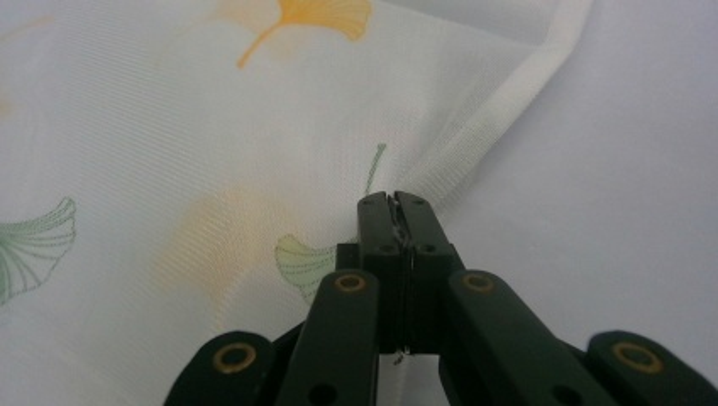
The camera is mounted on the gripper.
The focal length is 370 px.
Operator: Tell which is farther away: the spot at pixel column 618, row 237 or the spot at pixel column 373, row 142.
A. the spot at pixel column 373, row 142
B. the spot at pixel column 618, row 237
Robot: A
Operator: The spot at pixel column 425, row 276 and the spot at pixel column 527, row 293: which one is nearer to the camera?
A. the spot at pixel column 425, row 276
B. the spot at pixel column 527, row 293
Robot: A
Operator: How far off is the spot at pixel column 512, row 171 from whoever took this picture?
A. 3.4 inches
B. 5.1 inches
C. 2.3 inches
D. 7.6 inches
Robot: B
Operator: Depth reading at the spot at pixel column 378, row 73?
A. 11.6 inches
B. 6.8 inches
Robot: B
Operator: What's the distance from my viewpoint to the spot at pixel column 674, row 144?
A. 5.6 inches
B. 3.9 inches
Robot: A
